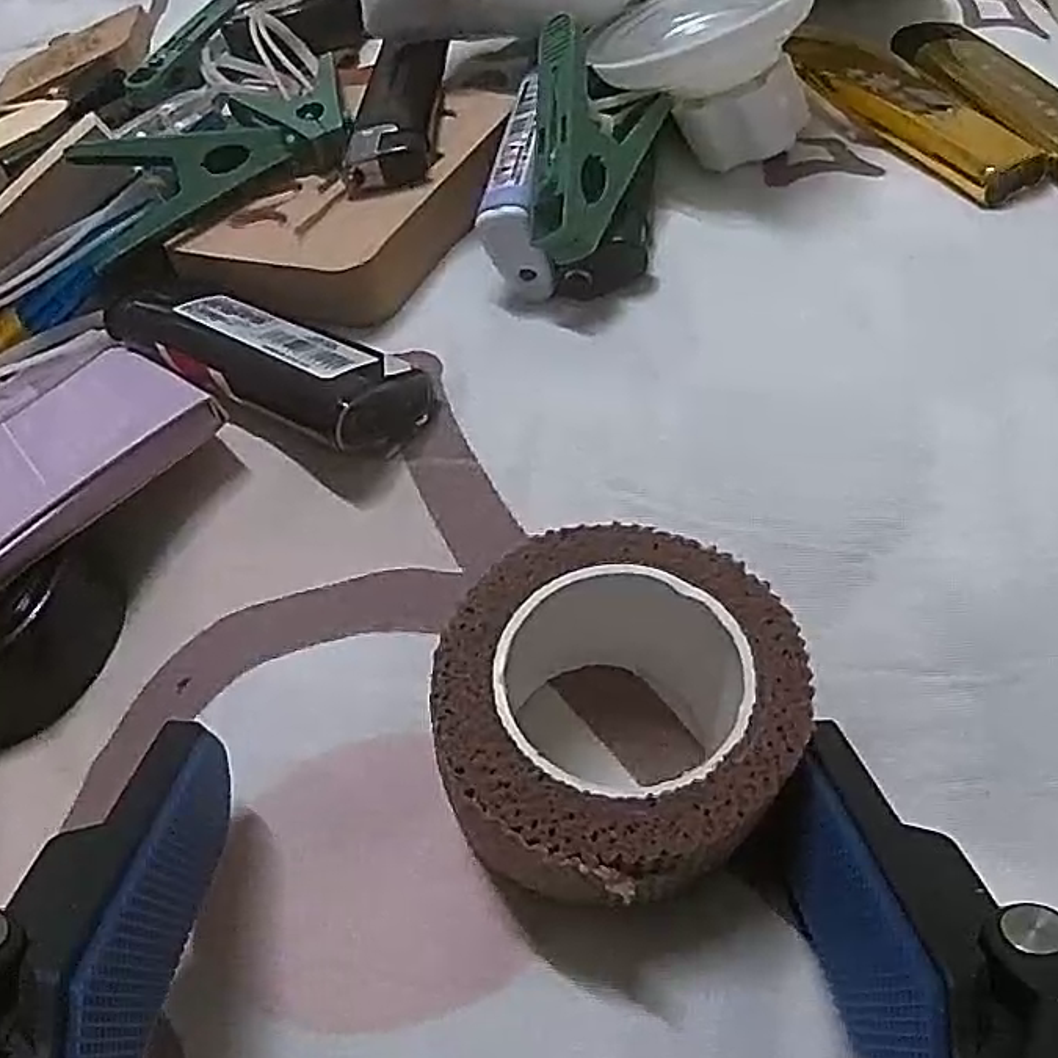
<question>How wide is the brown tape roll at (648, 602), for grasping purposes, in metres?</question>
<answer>Somewhere near 0.041 metres.</answer>
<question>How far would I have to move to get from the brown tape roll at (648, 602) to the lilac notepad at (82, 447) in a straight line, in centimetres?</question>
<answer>It comes to 10.5 centimetres.</answer>
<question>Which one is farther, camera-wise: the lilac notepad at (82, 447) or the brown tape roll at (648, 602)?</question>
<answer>The lilac notepad, it's more distant.</answer>
